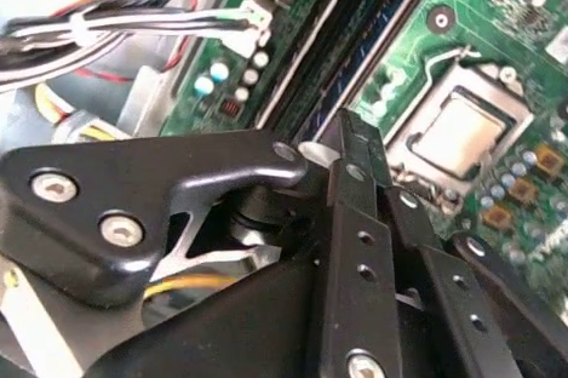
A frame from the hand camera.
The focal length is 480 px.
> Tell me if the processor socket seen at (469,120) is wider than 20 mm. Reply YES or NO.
YES.
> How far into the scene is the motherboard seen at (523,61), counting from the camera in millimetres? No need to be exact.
207 mm.
